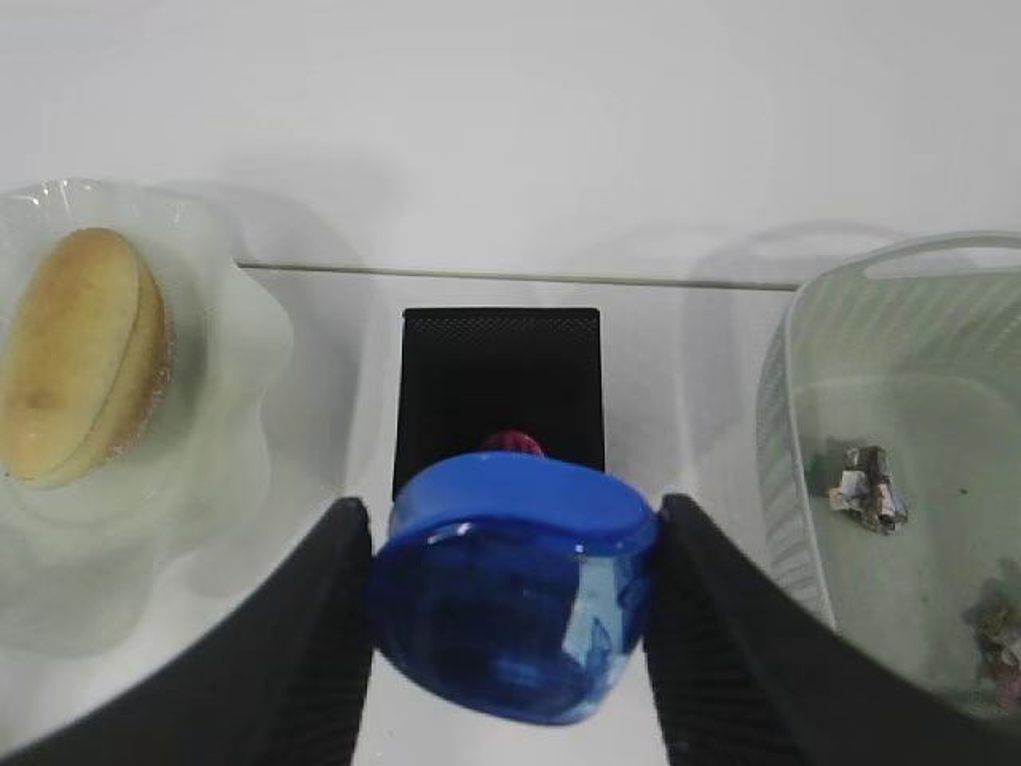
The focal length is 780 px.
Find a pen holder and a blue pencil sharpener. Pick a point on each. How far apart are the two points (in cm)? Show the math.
Pen holder: at (496, 391), depth ~ 28.3 cm
Blue pencil sharpener: at (514, 583), depth ~ 10.8 cm
Difference in the image plane ~ 1.8 cm
Depth difference = 28.3 - 10.8 = 17.5 cm
Straight-line distance = sqrt(difference in the image plane**2 + depth difference**2) = sqrt(1.8**2 + 17.5**2) = 17.6 cm
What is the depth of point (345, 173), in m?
0.441
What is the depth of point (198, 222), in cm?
37.7
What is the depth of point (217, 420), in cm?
38.4
